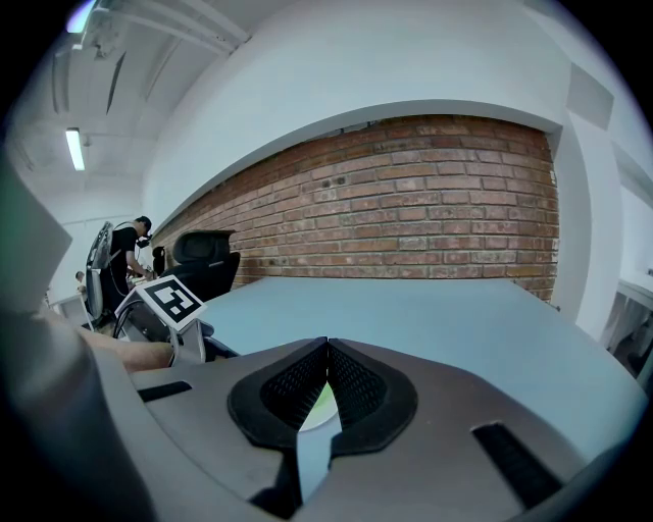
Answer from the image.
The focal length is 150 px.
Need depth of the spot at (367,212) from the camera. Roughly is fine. Roughly 0.60 metres
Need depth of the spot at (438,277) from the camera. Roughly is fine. Roughly 0.53 metres
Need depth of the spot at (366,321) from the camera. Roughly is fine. Roughly 0.36 metres
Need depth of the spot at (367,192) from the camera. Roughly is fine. Roughly 0.58 metres
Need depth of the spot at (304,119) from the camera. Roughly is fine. Roughly 0.48 metres
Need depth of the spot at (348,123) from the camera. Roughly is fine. Roughly 0.49 metres
